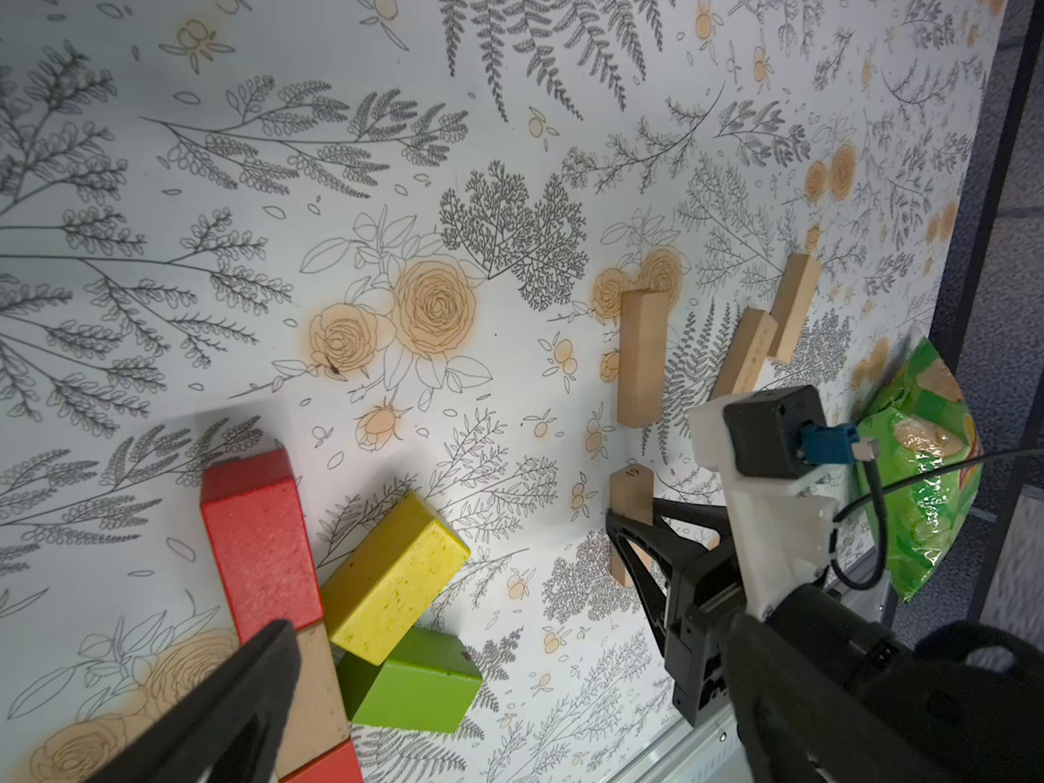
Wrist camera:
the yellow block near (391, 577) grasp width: 40 millimetres
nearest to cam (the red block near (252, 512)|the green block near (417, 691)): the red block
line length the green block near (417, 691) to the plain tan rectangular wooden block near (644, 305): 214 millimetres
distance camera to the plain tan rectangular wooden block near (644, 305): 244 millimetres
